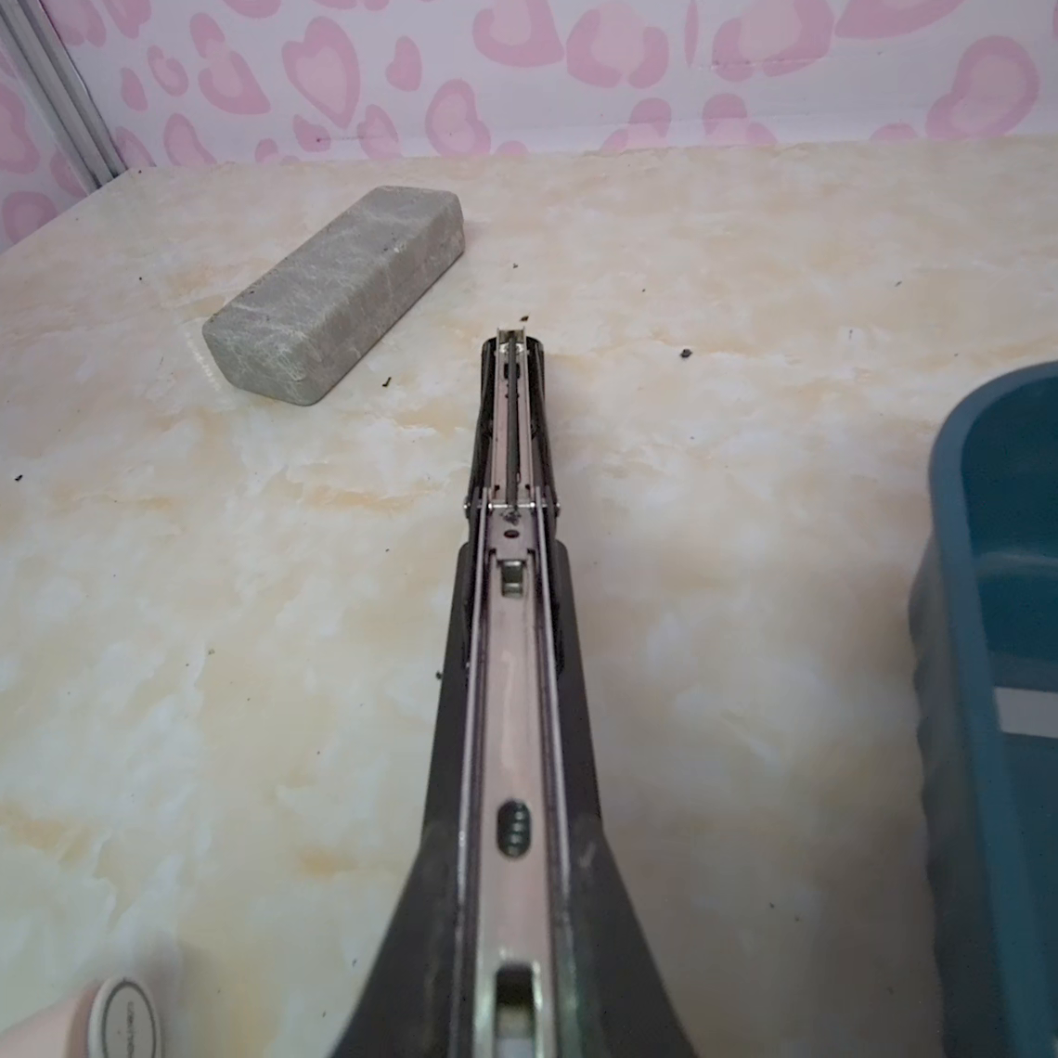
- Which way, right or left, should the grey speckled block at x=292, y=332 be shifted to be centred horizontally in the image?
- Right.
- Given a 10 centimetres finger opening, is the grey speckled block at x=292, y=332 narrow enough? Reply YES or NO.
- YES.
